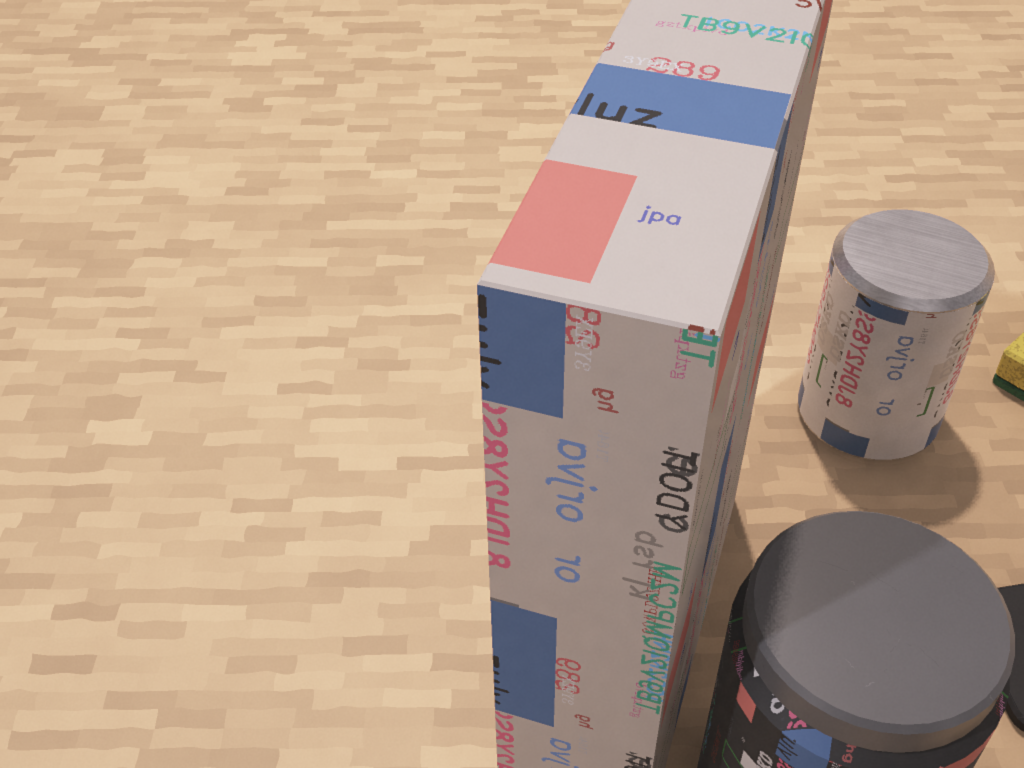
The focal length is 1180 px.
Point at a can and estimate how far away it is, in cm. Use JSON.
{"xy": [892, 332], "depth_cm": 54.1}
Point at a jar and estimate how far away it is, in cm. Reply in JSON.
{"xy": [860, 652], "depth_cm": 35.7}
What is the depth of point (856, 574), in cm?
37.7
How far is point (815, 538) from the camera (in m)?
0.39
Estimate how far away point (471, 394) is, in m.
0.64
